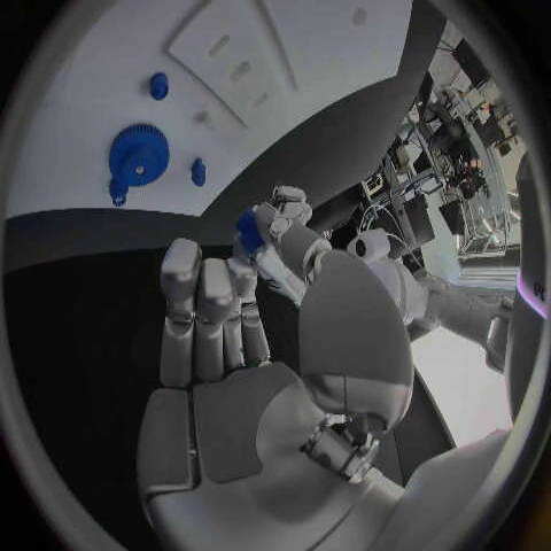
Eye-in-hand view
Please tell me the depth of pixel (352, 154) as seen from the camera. Round it.
31 centimetres
What's the straight distance from pixel (215, 107) over to pixel (352, 154)? Round it.
35 centimetres
Which of pixel (393, 198) and pixel (319, 106) is at the front, depth-wise?
pixel (319, 106)
how far is it pixel (319, 106) to pixel (327, 172)
Round it.
23 centimetres
what depth is pixel (215, 107) at
Round it.
11 centimetres
